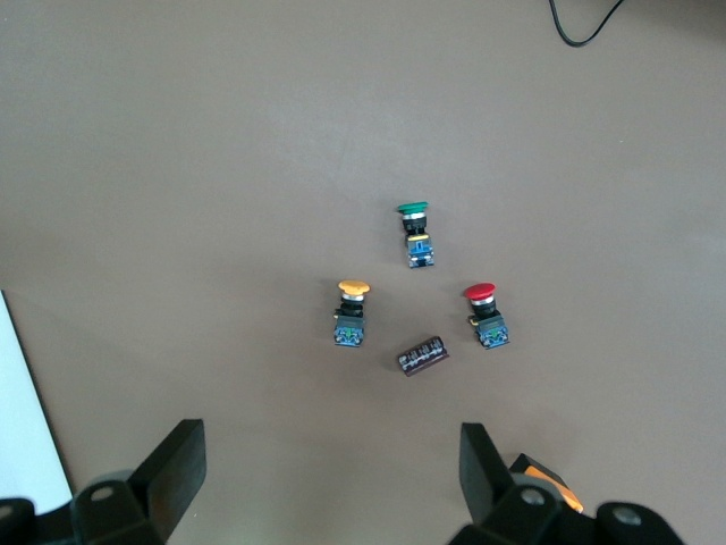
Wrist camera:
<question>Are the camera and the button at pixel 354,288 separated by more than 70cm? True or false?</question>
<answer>false</answer>
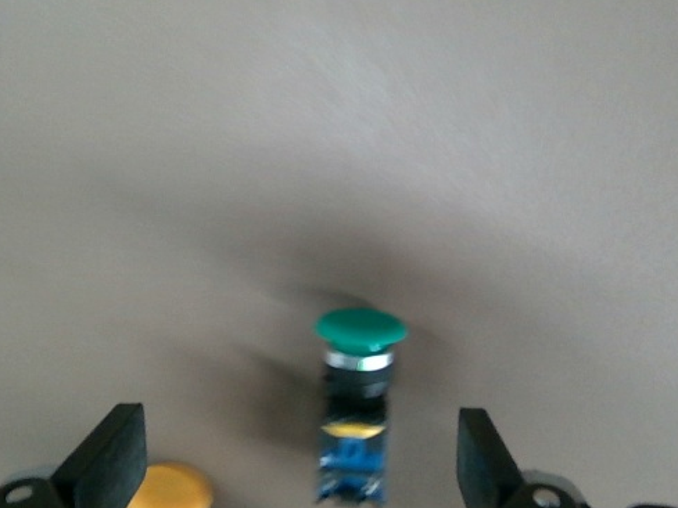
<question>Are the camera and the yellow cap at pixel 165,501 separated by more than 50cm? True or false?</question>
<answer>false</answer>
